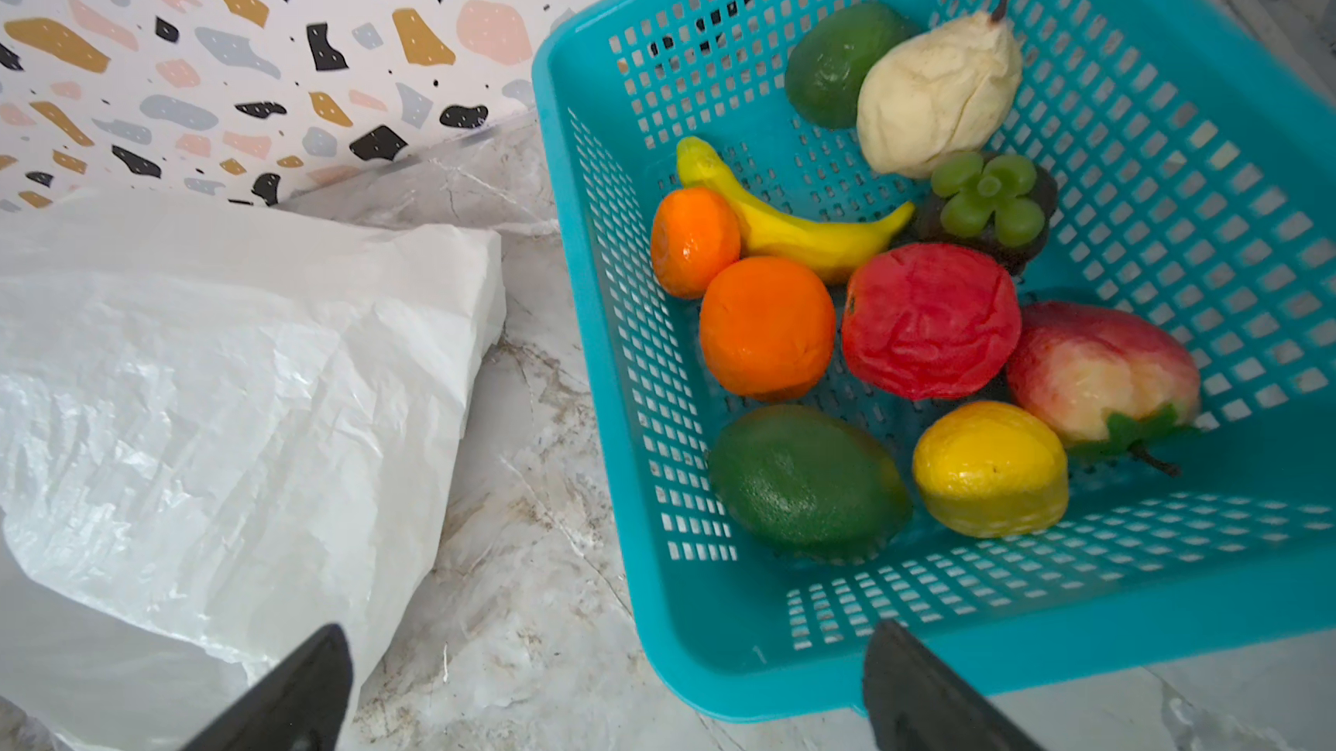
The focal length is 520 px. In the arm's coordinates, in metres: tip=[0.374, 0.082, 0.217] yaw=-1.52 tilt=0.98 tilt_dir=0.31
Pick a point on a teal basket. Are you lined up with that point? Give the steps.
Teal basket: at (761, 664)
Spot straight below the gripper: (712, 638)
Error right in the image: about 0.017 m
Error up in the image: about -0.007 m
Image right, in the arm's axes = (cos(yaw), sin(yaw)) = (cos(-1.52), sin(-1.52)) = (0.051, -0.999)
Image up, in the arm's axes = (-sin(yaw), cos(yaw)) = (0.999, 0.051)
Move = error right * image right + error up * image up = 0.017 * (0.051, -0.999) + (-0.007) * (0.999, 0.051) = (-0.006, -0.017) m
Goal = tip + move = (0.374, 0.082) + (-0.006, -0.017) = (0.368, 0.065) m
Length of the move = sqrt((-0.006)^2 + (-0.017)^2) = 0.018 m
Lined up (within 0.02 m)? 0.018 < 0.02, so yes
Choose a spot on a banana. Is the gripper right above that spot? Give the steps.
Banana: at (792, 231)
Spot straight below the gripper: (712, 638)
Error right in the image: about 0.055 m
Error up in the image: about 0.189 m
Image right, in the arm's axes = (cos(yaw), sin(yaw)) = (cos(-1.52), sin(-1.52)) = (0.051, -0.999)
Image up, in the arm's axes = (-sin(yaw), cos(yaw)) = (0.999, 0.051)
Move = error right * image right + error up * image up = 0.055 * (0.051, -0.999) + 0.189 * (0.999, 0.051) = (0.192, -0.045) m
Goal = tip + move = (0.374, 0.082) + (0.192, -0.045) = (0.566, 0.037) m
Length of the move = sqrt(0.192^2 + (-0.045)^2) = 0.197 m
Lined up (within 0.02 m)? 0.197 >= 0.02, so no
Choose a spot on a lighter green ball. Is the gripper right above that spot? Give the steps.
Lighter green ball: at (835, 60)
Spot straight below the gripper: (712, 638)
Error right in the image: about 0.094 m
Error up in the image: about 0.281 m
Image right, in the arm's axes = (cos(yaw), sin(yaw)) = (cos(-1.52), sin(-1.52)) = (0.051, -0.999)
Image up, in the arm's axes = (-sin(yaw), cos(yaw)) = (0.999, 0.051)
Move = error right * image right + error up * image up = 0.094 * (0.051, -0.999) + 0.281 * (0.999, 0.051) = (0.286, -0.080) m
Goal = tip + move = (0.374, 0.082) + (0.286, -0.080) = (0.660, 0.002) m
Length of the move = sqrt(0.286^2 + (-0.080)^2) = 0.297 m
Lined up (within 0.02 m)? 0.297 >= 0.02, so no
